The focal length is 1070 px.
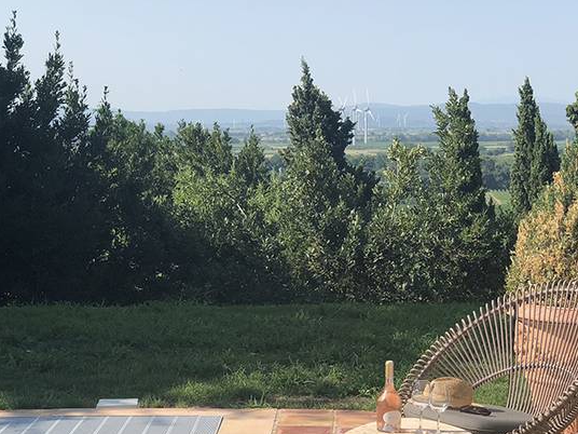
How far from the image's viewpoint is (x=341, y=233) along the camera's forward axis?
52.3 ft

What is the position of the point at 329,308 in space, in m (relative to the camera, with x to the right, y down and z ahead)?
(0.36, 0.82, 9.60)

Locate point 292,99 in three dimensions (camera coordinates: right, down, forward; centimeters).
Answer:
(14, -404, 3701)

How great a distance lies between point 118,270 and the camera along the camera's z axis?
544 inches

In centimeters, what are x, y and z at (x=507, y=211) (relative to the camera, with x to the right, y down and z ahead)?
(408, -11, 1978)

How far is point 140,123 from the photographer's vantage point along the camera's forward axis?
3441 cm

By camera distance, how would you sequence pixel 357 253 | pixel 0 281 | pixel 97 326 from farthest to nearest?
1. pixel 357 253
2. pixel 0 281
3. pixel 97 326

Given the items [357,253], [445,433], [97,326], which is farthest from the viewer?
[357,253]

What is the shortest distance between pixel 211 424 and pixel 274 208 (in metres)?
15.3

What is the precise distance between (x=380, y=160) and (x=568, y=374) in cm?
3628

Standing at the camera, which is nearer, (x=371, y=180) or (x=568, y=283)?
(x=568, y=283)

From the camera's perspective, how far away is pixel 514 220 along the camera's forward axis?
58.4 feet

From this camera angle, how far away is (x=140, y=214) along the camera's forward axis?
1424 centimetres

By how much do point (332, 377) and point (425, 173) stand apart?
14131mm

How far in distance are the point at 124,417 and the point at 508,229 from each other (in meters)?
11.9

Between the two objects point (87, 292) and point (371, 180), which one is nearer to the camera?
point (87, 292)

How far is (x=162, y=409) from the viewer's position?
625 cm

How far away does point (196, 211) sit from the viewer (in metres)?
17.2

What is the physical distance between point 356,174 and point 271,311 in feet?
49.8

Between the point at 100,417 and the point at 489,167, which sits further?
the point at 489,167

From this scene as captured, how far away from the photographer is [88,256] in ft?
43.8

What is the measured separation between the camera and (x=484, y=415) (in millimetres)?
4348

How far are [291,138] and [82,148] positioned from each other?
895 inches
